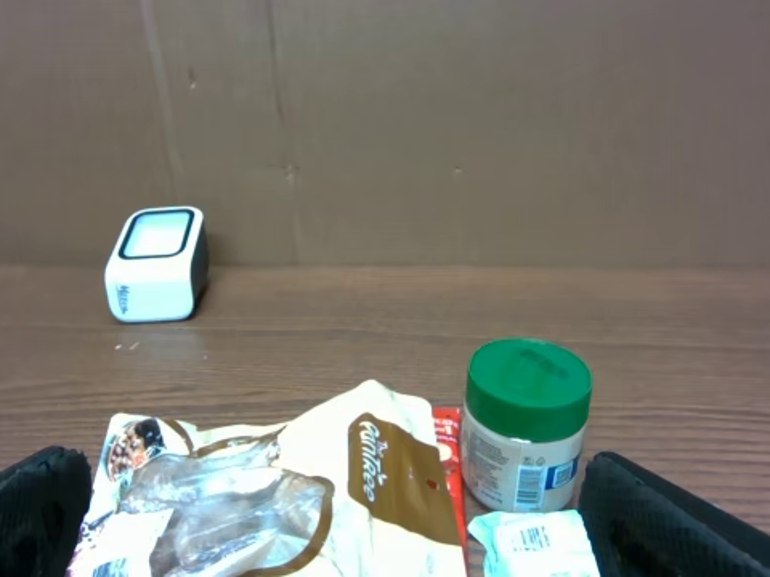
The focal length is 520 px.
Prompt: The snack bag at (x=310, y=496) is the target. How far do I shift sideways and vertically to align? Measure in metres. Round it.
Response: Left 0.01 m and down 0.13 m.

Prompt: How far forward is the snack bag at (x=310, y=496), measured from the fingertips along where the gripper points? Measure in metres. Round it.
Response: 0.12 m.

